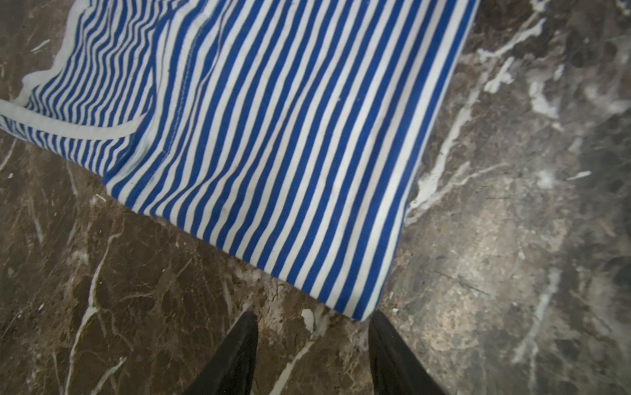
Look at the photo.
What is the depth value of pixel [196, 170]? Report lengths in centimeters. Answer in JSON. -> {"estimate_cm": 15.5}
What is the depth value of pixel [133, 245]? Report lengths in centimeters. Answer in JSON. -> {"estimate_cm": 16.7}
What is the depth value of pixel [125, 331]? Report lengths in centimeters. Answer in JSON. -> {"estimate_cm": 16.3}
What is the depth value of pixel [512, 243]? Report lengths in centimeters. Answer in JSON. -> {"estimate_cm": 11.1}
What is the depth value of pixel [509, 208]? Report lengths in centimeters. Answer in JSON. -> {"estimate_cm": 11.2}
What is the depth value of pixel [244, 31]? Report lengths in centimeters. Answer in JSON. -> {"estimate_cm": 15.1}
